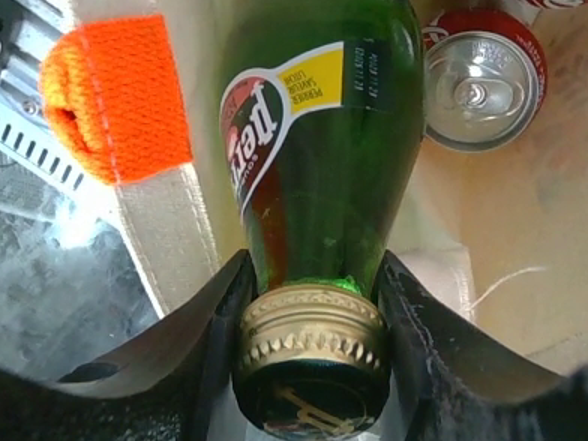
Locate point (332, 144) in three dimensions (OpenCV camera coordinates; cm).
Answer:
(0.8, -1.6, 12.6)

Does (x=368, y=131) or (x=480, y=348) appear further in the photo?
(x=368, y=131)

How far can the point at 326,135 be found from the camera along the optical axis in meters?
0.127

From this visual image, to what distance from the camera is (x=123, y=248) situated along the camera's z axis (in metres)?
0.489

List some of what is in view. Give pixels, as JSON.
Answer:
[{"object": "green glass bottle", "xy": [335, 96]}]

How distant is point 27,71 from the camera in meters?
0.428

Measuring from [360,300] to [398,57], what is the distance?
0.067 m

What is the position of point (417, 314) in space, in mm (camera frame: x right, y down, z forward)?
(20, 15, 97)

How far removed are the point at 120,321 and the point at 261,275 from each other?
1.440 feet

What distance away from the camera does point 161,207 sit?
0.159 m

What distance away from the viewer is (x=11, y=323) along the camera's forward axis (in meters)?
0.567

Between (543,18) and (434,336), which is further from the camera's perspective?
(543,18)

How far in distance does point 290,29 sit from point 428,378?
9.8 centimetres

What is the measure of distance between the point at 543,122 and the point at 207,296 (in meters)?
0.211

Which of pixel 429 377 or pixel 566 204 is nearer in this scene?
pixel 429 377

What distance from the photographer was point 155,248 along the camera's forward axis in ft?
0.536

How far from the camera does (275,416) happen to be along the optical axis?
105 mm

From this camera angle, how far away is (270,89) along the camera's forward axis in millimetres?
134
